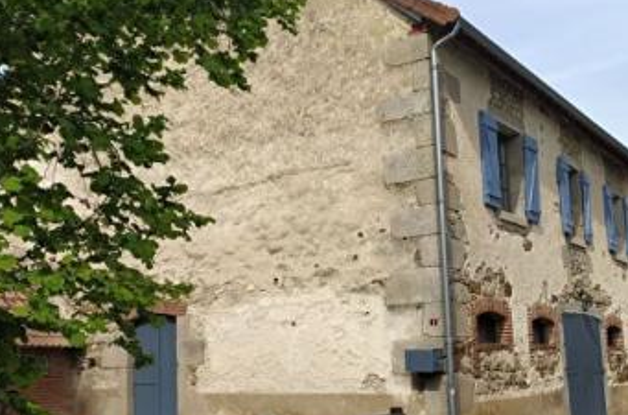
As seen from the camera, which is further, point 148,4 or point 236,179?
point 236,179

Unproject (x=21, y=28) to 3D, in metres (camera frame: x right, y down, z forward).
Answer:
(-1.31, -0.80, 3.67)

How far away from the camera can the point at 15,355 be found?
3.40m

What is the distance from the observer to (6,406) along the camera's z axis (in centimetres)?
343

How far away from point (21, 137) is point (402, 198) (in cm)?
715

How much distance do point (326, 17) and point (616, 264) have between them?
8.62m

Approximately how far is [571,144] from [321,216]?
6094 mm

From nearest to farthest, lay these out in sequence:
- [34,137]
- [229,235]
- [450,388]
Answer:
[34,137]
[450,388]
[229,235]

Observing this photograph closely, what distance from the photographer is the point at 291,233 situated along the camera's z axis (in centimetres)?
1109

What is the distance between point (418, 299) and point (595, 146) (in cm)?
786

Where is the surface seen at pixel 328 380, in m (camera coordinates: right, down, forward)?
(0.18, 2.19, 10.47)

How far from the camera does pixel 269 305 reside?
36.5 ft

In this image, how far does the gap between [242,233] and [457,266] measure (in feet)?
10.1

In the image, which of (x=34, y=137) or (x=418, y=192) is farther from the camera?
(x=418, y=192)

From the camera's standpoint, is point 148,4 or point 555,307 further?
point 555,307

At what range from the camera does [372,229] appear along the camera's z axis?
10.5 metres

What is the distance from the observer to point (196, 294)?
11882 millimetres

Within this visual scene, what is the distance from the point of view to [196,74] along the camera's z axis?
12.2 meters

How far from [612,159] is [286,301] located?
9171mm

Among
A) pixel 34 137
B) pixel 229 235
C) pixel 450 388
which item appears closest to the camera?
pixel 34 137

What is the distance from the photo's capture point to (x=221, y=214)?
11.8 metres

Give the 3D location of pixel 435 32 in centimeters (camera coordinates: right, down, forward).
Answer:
(150, -216, 1058)

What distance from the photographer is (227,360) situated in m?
11.4
